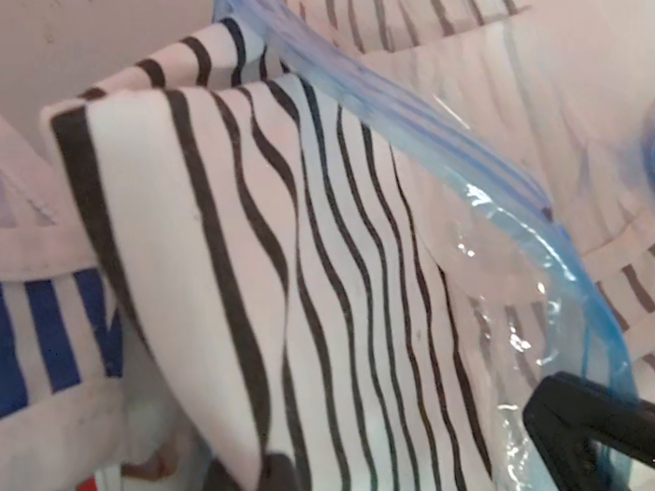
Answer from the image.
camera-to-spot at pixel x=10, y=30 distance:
18 cm.
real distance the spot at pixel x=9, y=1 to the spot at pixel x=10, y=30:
1 cm.
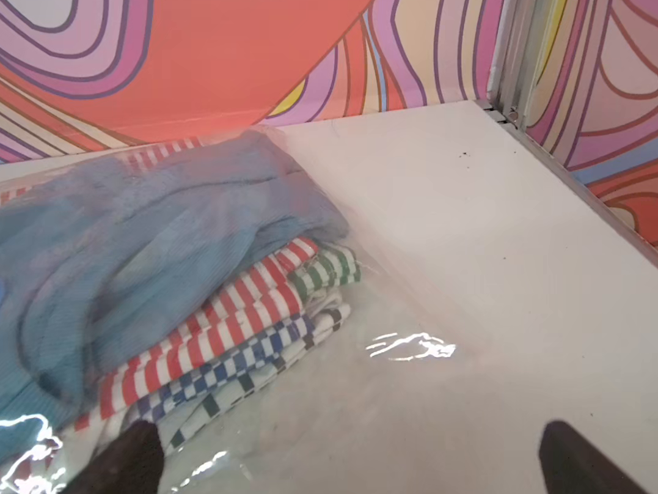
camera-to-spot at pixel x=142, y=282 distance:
21 cm.
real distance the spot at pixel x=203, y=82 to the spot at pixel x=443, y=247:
29 cm.
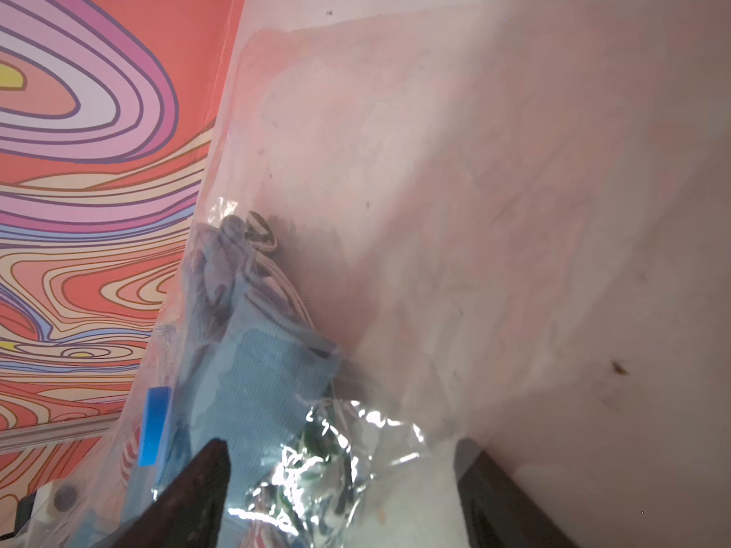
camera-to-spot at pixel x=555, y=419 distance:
9 cm.
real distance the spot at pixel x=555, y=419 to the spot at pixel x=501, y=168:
7 cm.
